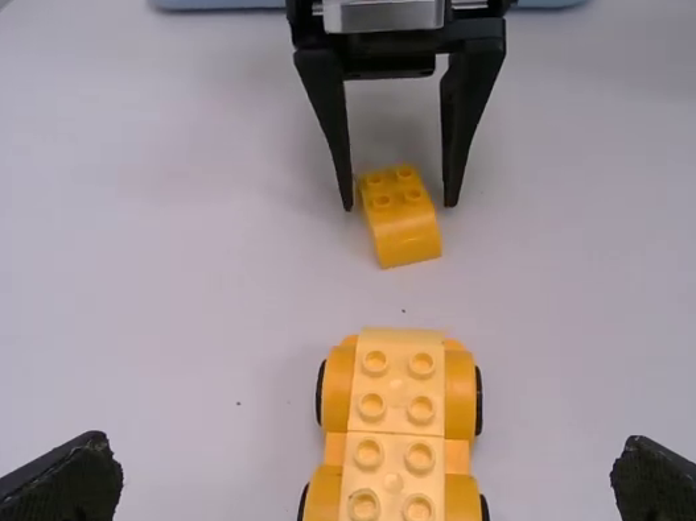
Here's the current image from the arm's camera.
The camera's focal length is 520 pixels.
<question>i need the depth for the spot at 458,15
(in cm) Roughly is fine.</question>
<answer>23 centimetres</answer>
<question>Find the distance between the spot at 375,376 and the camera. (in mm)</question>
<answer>175 millimetres</answer>
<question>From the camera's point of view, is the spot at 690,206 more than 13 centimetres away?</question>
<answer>yep</answer>
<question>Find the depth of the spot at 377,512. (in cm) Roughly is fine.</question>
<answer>15 centimetres</answer>
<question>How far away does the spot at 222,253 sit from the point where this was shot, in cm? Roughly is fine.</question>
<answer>27 centimetres</answer>
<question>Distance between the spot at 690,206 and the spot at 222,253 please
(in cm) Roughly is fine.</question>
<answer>25 centimetres</answer>
